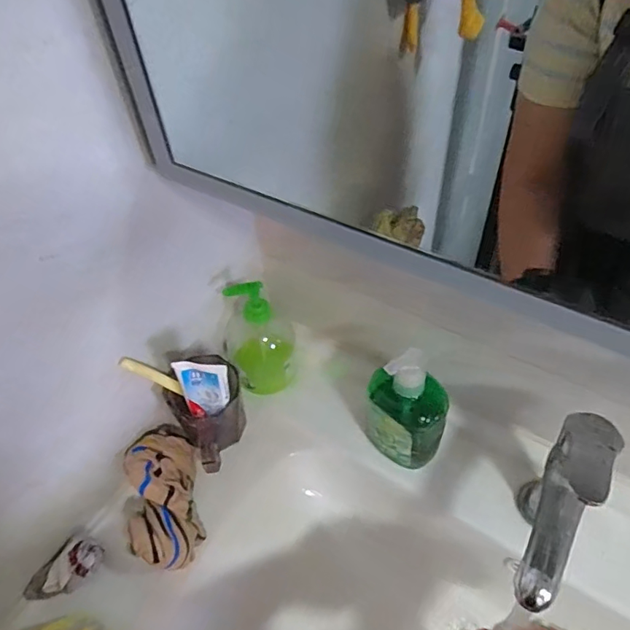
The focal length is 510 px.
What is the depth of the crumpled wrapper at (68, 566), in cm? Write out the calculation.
Edges: (89, 537), (29, 600)
True size: about 8.7 cm
Size in pixels = sqrt((89 - 29)^2 + (600 - 537)^2) = 87 px
Distance from the camera = focal length * true size / size in pixels = 510 * 8.7 / 87 = 51.0 cm
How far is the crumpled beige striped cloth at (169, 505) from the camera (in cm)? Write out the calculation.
Edges: (160, 424), (177, 569)
True size: about 15.5 cm
Size in pixels = sqrt((177 - 160)^2 + (569 - 424)^2) = 146 px
Distance from the camera = focal length * true size / size in pixels = 510 * 15.5 / 146 = 54.1 cm
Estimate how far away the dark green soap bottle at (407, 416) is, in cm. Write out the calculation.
Edges: (411, 348), (411, 469)
True size: about 12.5 cm
Size in pixels = 469 - 348 = 121 px
Distance from the camera = focal length * true size / size in pixels = 510 * 12.5 / 121 = 52.7 cm
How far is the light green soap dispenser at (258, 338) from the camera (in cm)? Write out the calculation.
Edges: (257, 280), (260, 395)
True size: about 13.4 cm
Size in pixels = sqrt((260 - 257)^2 + (395 - 280)^2) = 115 px
Distance from the camera = focal length * true size / size in pixels = 510 * 13.4 / 115 = 59.4 cm
